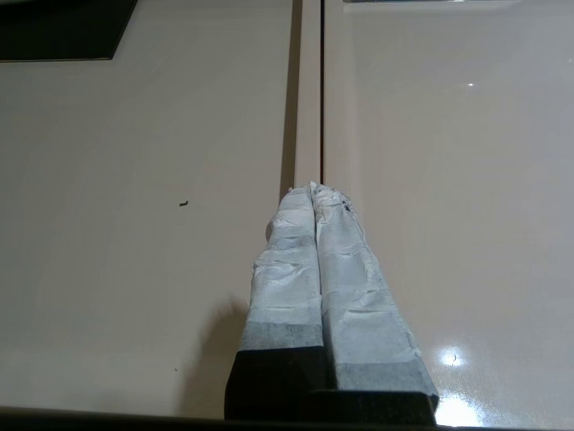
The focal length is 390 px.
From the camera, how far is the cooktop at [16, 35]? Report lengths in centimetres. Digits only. 34.4
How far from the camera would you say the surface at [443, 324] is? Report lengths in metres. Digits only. 0.191
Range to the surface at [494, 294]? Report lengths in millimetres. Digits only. 198
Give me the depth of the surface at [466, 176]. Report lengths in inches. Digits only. 9.4
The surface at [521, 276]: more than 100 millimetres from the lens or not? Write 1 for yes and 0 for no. 1
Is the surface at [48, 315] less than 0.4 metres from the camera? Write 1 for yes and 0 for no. 1
